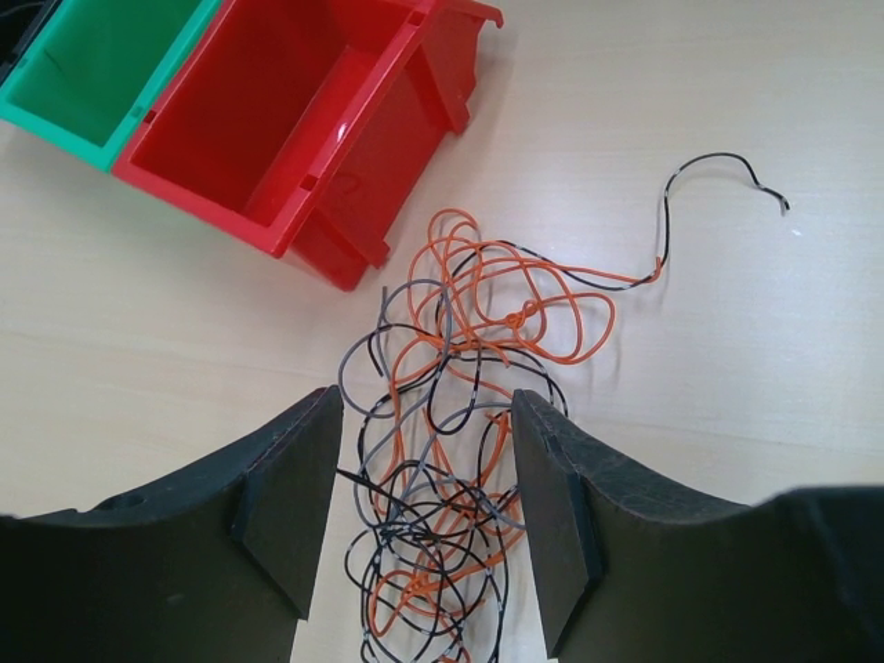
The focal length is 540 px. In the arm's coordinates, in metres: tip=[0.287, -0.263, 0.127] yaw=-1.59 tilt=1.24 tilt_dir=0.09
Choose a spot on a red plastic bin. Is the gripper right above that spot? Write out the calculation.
Red plastic bin: pixel (308, 111)
Where the gripper would land: (508, 448)
Gap right in the picture ≈ -0.115 m
Gap up in the picture ≈ 0.214 m
Picture right, in the arm's axes = (cos(yaw), sin(yaw)) = (cos(-1.59), sin(-1.59)) = (-0.019, -1.000)
Picture up, in the arm's axes = (-sin(yaw), cos(yaw)) = (1.000, -0.019)
Move = gap right * picture right + gap up * picture up = -0.115 * (-0.019, -1.000) + 0.214 * (1.000, -0.019) = (0.216, 0.111) m
New position = tip + move = (0.287, -0.263) + (0.216, 0.111) = (0.503, -0.152) m
Distance to move = sqrt(0.216^2 + 0.111^2) = 0.243 m
Lined up (within 0.02 m)? 0.243 >= 0.02, so no
